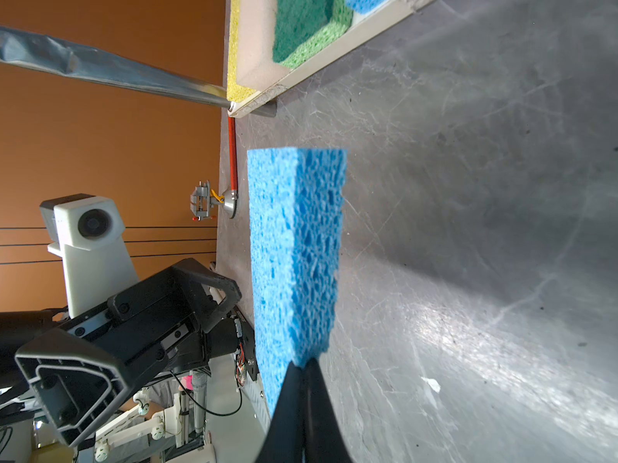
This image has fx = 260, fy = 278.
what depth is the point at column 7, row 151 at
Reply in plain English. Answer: The camera is separated from the point at column 7, row 151 by 52.9 centimetres.
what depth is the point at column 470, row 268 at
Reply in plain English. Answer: The camera is separated from the point at column 470, row 268 by 16.2 centimetres.
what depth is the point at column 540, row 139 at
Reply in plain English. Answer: The camera is separated from the point at column 540, row 139 by 13.3 centimetres.
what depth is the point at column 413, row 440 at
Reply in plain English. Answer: The camera is separated from the point at column 413, row 440 by 19.7 centimetres.
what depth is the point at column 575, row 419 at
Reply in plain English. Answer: The camera is separated from the point at column 575, row 419 by 12.4 centimetres.
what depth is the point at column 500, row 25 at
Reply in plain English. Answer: The camera is separated from the point at column 500, row 25 by 14.6 centimetres.
